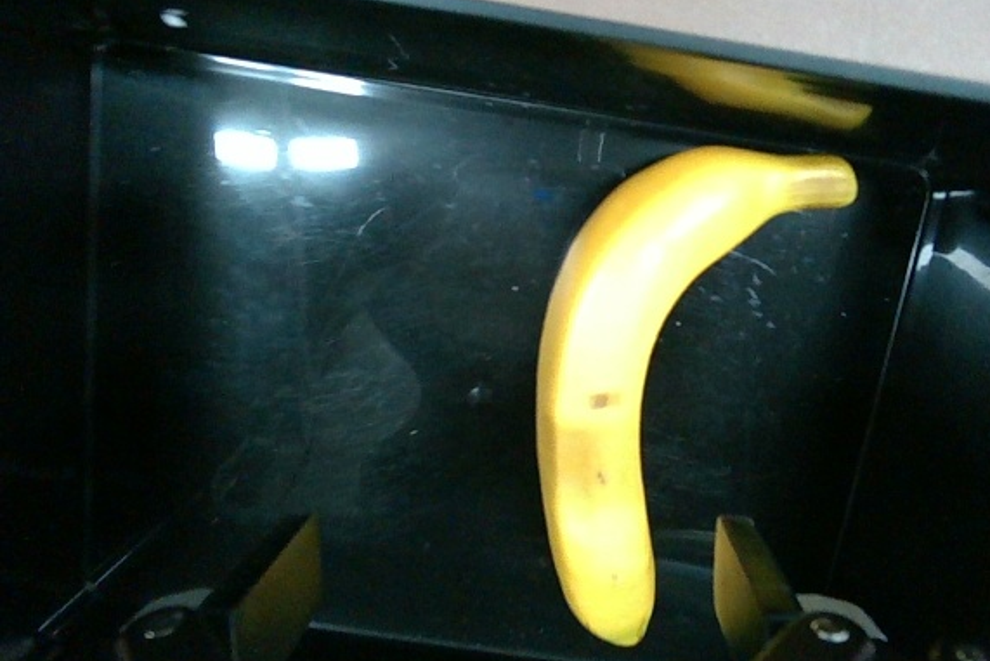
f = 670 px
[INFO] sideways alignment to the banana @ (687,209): 1.9 inches to the right
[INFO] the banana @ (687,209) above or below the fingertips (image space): above
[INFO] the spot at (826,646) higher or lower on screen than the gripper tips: lower
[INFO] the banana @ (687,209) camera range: 8.2 inches
